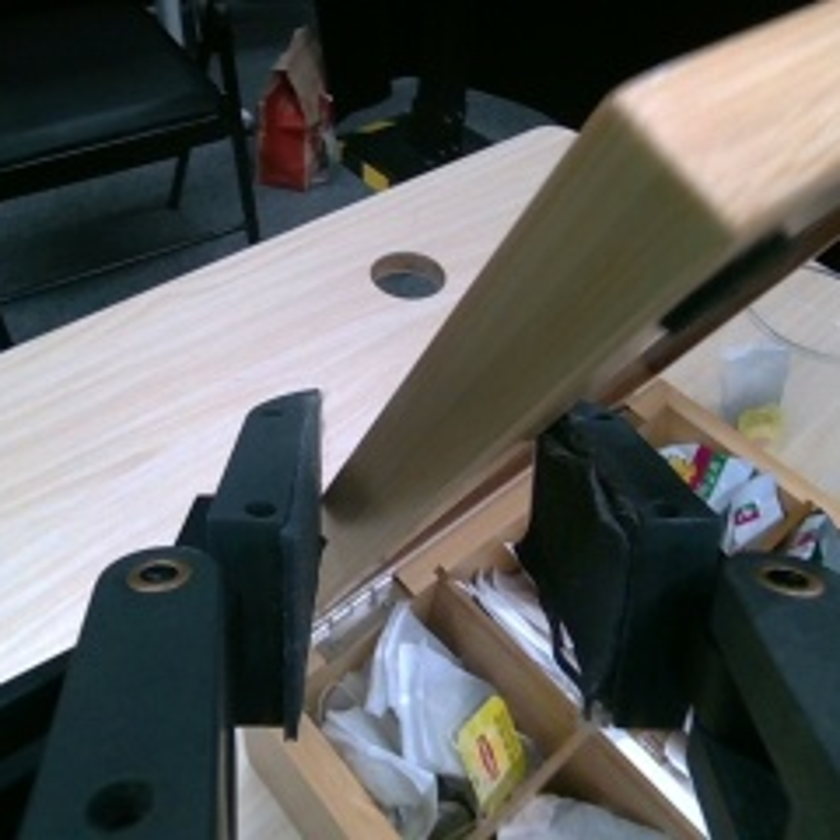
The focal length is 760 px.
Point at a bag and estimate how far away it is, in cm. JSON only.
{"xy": [299, 138], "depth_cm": 156.4}
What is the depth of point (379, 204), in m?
0.553
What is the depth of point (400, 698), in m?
0.240
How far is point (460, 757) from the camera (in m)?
0.233
